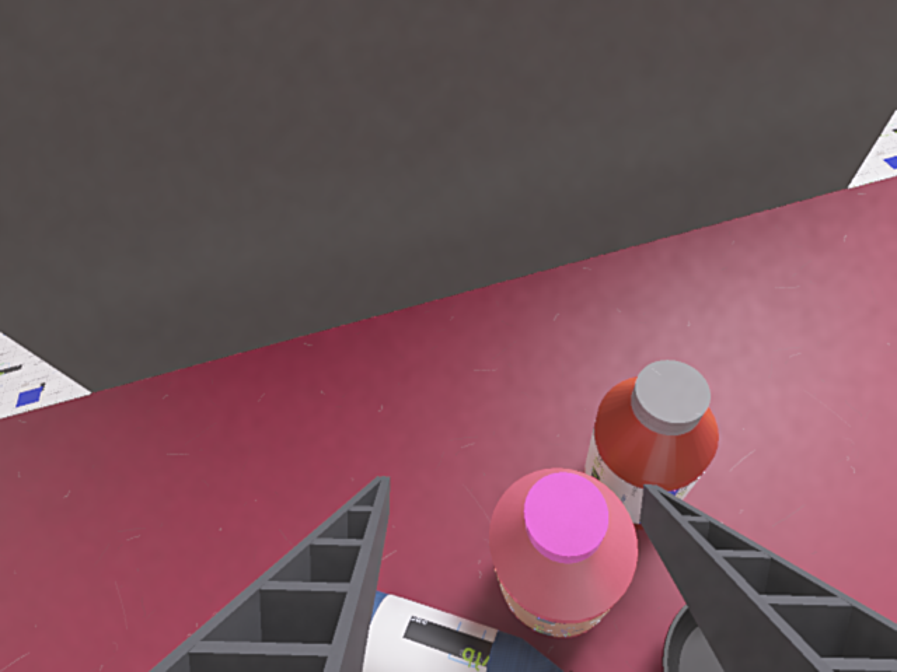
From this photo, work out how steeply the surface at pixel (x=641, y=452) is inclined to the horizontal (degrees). 58
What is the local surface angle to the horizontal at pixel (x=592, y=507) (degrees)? 0
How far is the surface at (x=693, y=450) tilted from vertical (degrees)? 32
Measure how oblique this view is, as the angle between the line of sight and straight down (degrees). 34
